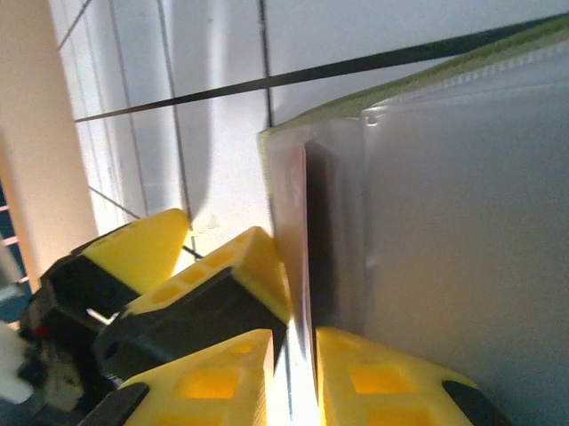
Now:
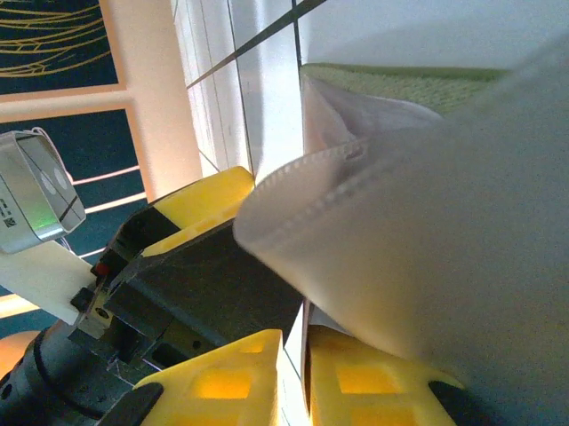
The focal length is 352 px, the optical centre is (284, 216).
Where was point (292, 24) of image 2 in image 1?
[263, 90]
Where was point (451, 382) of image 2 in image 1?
on the gripper
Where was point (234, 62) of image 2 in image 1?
[169, 108]
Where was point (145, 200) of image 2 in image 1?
[17, 244]
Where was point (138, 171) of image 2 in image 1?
[6, 213]
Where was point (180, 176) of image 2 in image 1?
[63, 216]
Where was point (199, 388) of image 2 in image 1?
on the gripper
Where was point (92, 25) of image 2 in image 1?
out of view
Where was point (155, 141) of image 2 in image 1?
[31, 178]
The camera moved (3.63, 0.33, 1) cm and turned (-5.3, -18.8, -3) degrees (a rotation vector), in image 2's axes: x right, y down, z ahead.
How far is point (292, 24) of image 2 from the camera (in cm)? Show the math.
Match in image 1: (263, 90)
Lens distortion: small
Without the rotation = (263, 90) rotated by (5.3, 18.8, 3) degrees = (391, 48)
Shift in x = 391 - 292 = 99 px
Pixels from centre = 391 - 284 = 107 px
Depth = (focal length * move right - pixels from centre * move ahead) / shift = (352 * 3.63 - 107 * 1) / 99 = (1277.76 - 107) / 99 = 1170.76 / 99 = 11.8 cm
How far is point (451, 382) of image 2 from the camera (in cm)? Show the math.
Match in image 1: it moves with the camera, so can't triangulate
Depth by eye ≈ 6.2 cm
